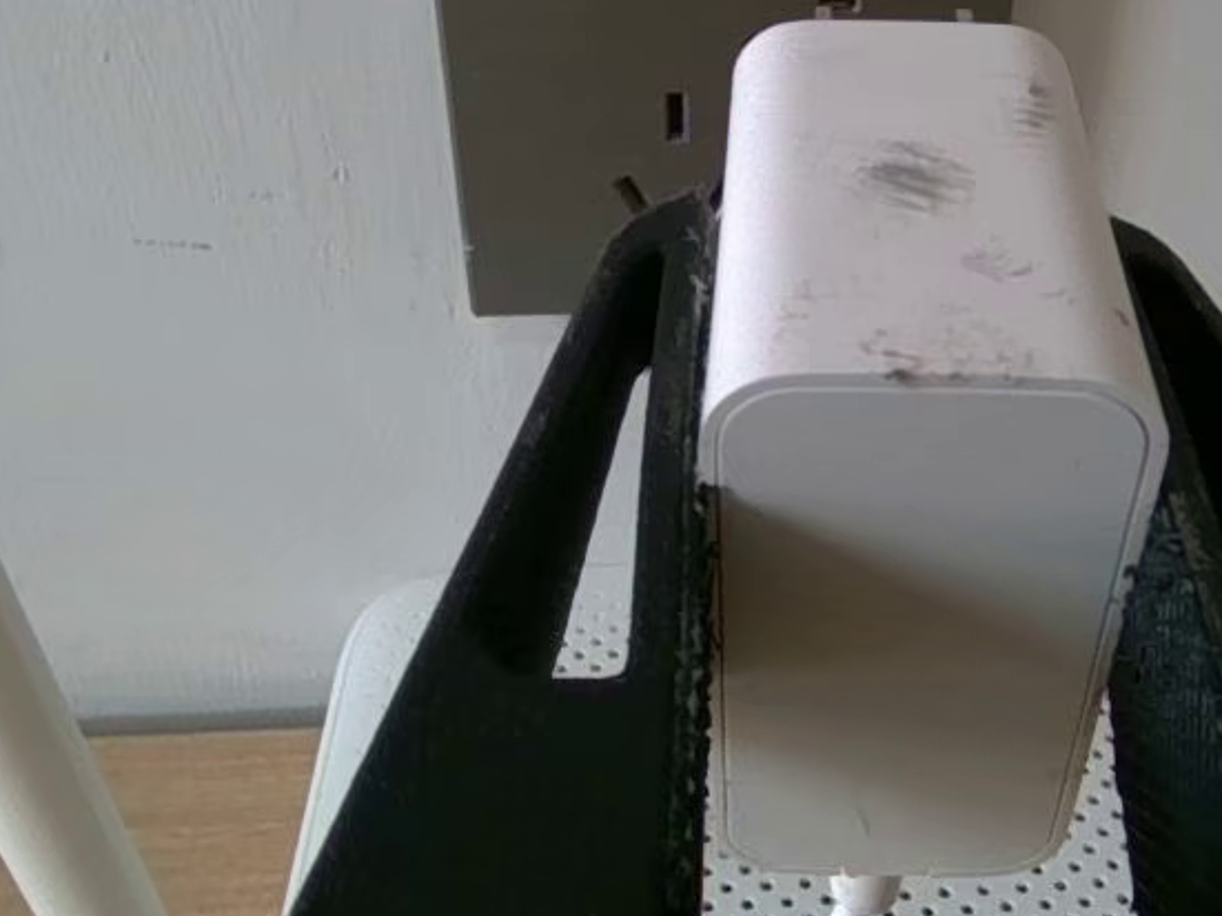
To get the wall socket sharp after focusing on the adapter, would the focus have to move farther out?
[a] yes
[b] no
=> [a] yes
Seen from the camera, in which direction would pushing the wall socket sideways first bring it nearer to the adapter: left or right?
[a] left
[b] right
=> [b] right
If the aim is to nudge the wall socket so it ends up further from the adapter, should the gripper contact the wall socket on its left or right side from the camera's perspective?
[a] left
[b] right
=> [b] right
For the adapter and the wall socket to be equally far from the camera by moving only the wall socket, should the wall socket go toward the camera or away from the camera?
[a] away from the camera
[b] toward the camera
=> [b] toward the camera
